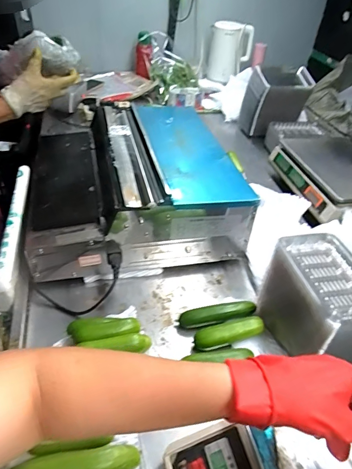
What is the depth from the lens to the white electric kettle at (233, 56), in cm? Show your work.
Opposite edges: (233, 21), (224, 84)
Actual size across the view ≈ 29.3 cm
Apparent size = √((233 - 224)² + (84 - 21)²) = 64 px
Focal length ≈ 360 px
Distance from the camera = focal length · actual size / apparent size = 360 · 29.3 / 64 = 164.8 cm
